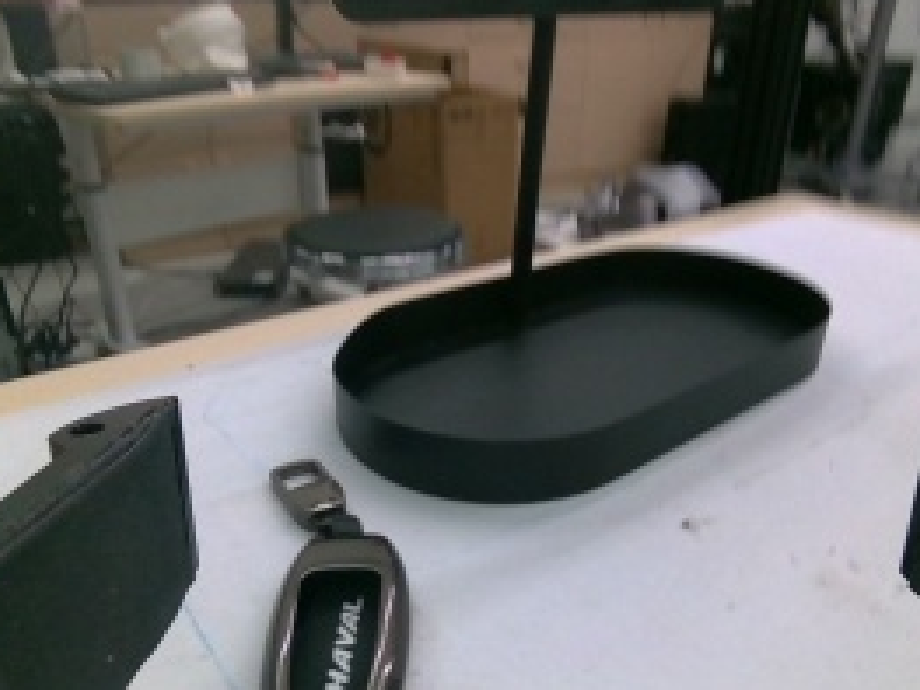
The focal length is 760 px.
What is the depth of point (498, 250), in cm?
238.7
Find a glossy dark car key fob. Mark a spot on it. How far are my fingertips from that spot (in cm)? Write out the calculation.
Where the fingertips would meet: at (537, 439), depth ~ 11.4 cm
Glossy dark car key fob: at (341, 621), depth ~ 22.6 cm
Forward = object depth - fingertip depth = 22.6 - 11.4 = 11.2 cm
Right of the fingertips ~ -4.9 cm
Down from the fingertips ~ 6.2 cm
Distance = sqrt(forward**2 + right**2 + down**2) = sqrt(11.2**2 + (-4.9)**2 + 6.2**2) = 13.7 cm
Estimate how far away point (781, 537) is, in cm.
28.9
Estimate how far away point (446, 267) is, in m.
1.24
